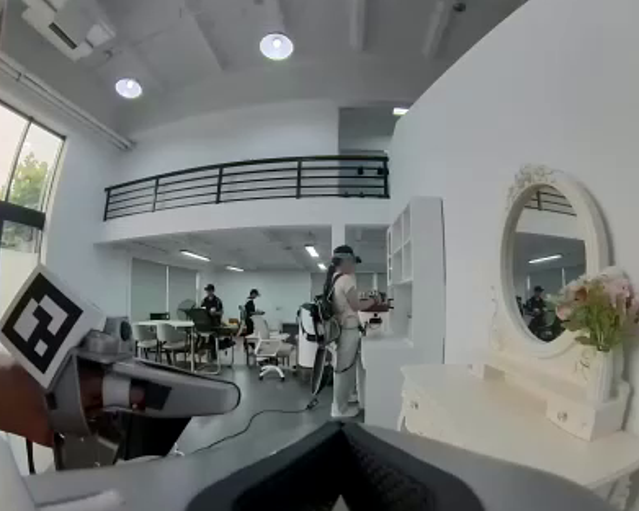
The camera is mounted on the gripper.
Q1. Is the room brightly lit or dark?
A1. Brightly lit

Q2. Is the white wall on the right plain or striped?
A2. Plain

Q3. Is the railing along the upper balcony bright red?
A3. No, the balcony railing is black.

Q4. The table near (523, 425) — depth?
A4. Roughly 42 centimeters.

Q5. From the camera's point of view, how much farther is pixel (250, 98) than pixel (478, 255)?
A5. Roughly 302 centimeters.

